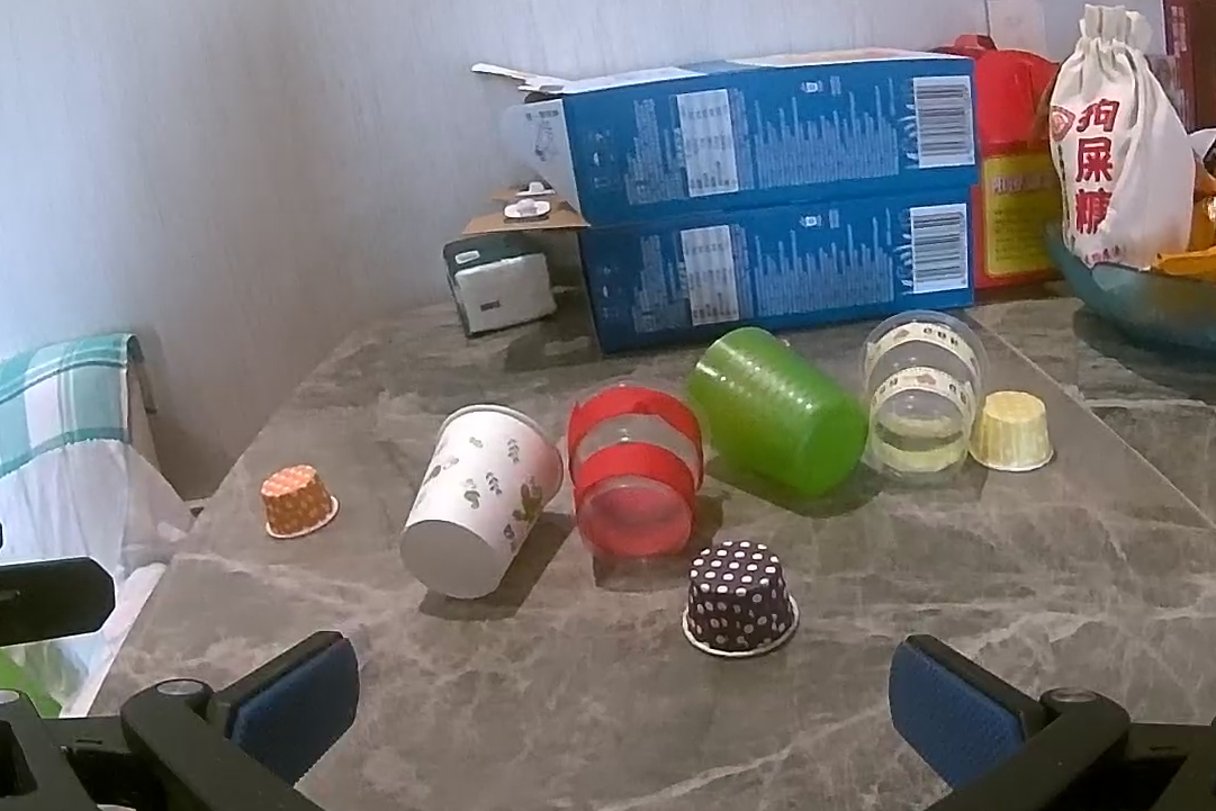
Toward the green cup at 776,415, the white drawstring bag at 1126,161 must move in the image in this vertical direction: down.
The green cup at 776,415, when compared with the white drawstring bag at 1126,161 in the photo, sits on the left.
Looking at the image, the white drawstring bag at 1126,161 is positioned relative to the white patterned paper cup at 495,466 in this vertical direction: up.
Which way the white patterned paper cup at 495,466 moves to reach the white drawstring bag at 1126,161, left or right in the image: right.
